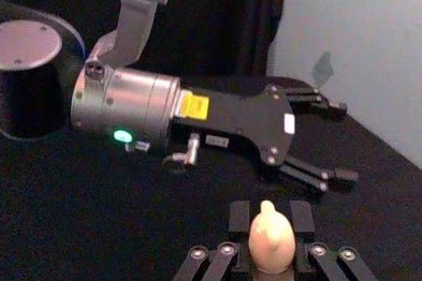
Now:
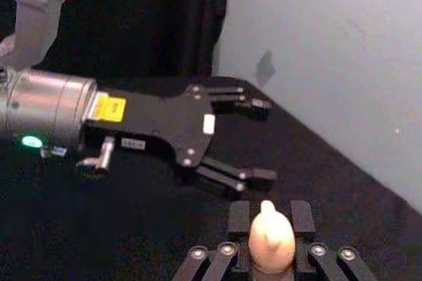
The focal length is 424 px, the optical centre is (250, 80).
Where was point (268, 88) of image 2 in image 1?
[326, 89]
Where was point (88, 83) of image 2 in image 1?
[175, 81]
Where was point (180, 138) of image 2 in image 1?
[263, 137]
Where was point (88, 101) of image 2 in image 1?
[175, 98]
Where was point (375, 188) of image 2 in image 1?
out of view
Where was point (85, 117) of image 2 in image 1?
[172, 114]
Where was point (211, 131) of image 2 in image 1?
[291, 131]
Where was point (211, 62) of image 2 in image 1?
[266, 62]
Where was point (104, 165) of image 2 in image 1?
[192, 161]
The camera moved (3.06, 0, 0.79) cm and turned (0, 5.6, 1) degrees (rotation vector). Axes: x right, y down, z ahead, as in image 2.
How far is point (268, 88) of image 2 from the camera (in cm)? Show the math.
In image 1: (326, 89)
Lens distortion: small
Corrected for the turn = (326, 89) rotated by (0, -5.6, -1) degrees = (284, 88)
Disparity in x = 284 - 268 = 16 px
Pixels from centre = 284 - 250 = 34 px
Depth = (focal length * move right - pixels from centre * move ahead) / disparity = (424 * 3.06 - 34 * 0.79) / 16 = (1297.44 - 26.86) / 16 = 1270.58 / 16 = 79.4 cm
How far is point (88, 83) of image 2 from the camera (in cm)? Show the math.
In image 1: (175, 81)
Lens distortion: small
Corrected for the turn = (175, 81) rotated by (0, -5.6, -1) degrees = (131, 83)
Disparity in x = 131 - 88 = 43 px
Pixels from centre = 131 - 250 = -119 px
Depth = (focal length * move right - pixels from centre * move ahead) / disparity = (424 * 3.06 - (-119) * 0.79) / 43 = (1297.44 - (-94.01)) / 43 = 1391.45 / 43 = 32.4 cm
